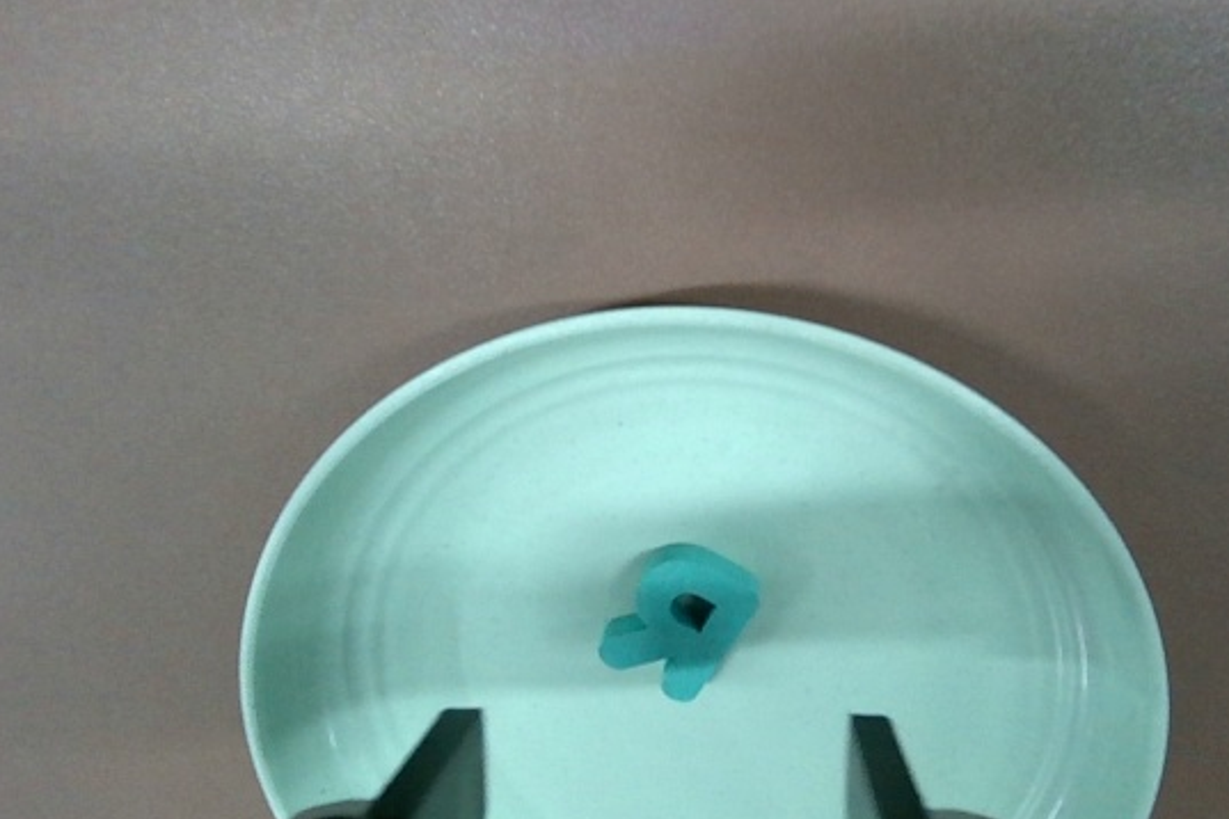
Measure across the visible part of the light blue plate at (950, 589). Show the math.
Physical span ~ 19.0 cm
Edges: (243, 645), (1159, 645)
Span in the image = 1159 - 243 = 916 px
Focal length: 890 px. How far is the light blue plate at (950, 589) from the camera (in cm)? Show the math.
Depth = focal length * physical span / span in the image = 890 * 19.0 / 916 = 18.5 cm
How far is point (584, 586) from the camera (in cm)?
20.5
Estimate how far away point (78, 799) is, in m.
0.24
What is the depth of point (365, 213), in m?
0.18
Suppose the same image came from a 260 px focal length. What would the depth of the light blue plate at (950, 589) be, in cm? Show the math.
Depth = focal length * physical span / span in the image = 260 * 19.0 / 916 = 5.4 cm
